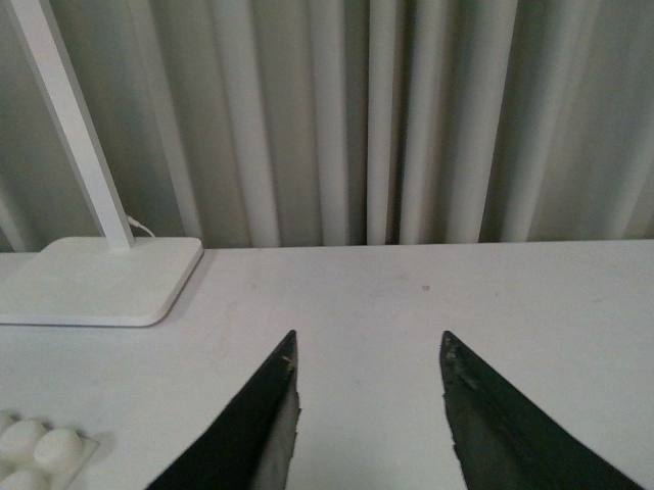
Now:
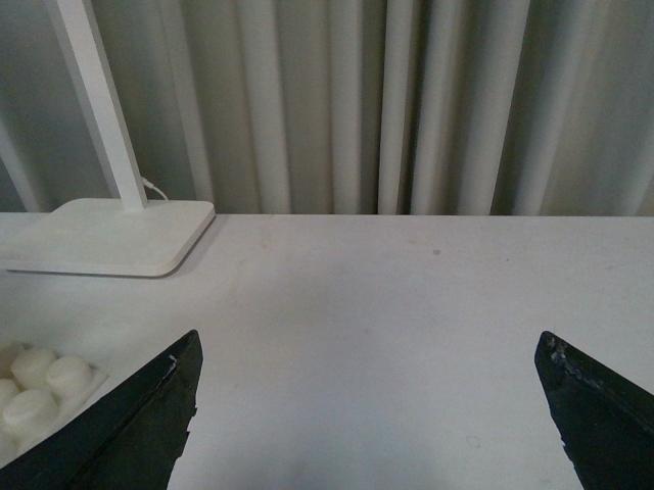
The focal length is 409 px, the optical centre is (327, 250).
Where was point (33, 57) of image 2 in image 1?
[10, 99]
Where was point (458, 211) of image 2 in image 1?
[446, 238]
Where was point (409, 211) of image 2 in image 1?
[398, 240]
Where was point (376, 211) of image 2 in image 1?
[365, 241]
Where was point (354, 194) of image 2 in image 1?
[342, 224]
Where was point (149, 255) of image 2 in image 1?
[137, 303]
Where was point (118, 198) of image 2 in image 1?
[103, 236]
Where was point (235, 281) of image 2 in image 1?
[225, 328]
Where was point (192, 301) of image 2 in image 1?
[182, 353]
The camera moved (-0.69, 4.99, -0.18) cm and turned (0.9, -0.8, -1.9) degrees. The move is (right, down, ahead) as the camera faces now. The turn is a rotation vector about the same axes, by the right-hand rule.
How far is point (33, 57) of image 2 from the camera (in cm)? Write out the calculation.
Match in image 1: (10, 99)
Lens distortion: small
Corrected for the turn = (10, 99) rotated by (-0.9, 0.8, 1.9) degrees = (26, 98)
Shift in y = 98 - 57 = 41 px
Pixels from centre = 98 - 250 = -152 px
Depth = (focal length * move down - pixels from centre * move ahead) / shift = (409 * 4.99 - (-152) * (-0.18)) / 41 = (2040.91 - 27.36) / 41 = 2013.55 / 41 = 49.1 cm
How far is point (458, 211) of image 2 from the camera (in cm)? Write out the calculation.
Match in image 1: (446, 238)
Lens distortion: small
Corrected for the turn = (446, 238) rotated by (-0.9, 0.8, 1.9) degrees = (452, 248)
Shift in y = 248 - 211 = 37 px
Pixels from centre = 248 - 250 = -2 px
Depth = (focal length * move down - pixels from centre * move ahead) / shift = (409 * 4.99 - (-2) * (-0.18)) / 37 = (2040.91 - 0.36) / 37 = 2040.55 / 37 = 55.1 cm
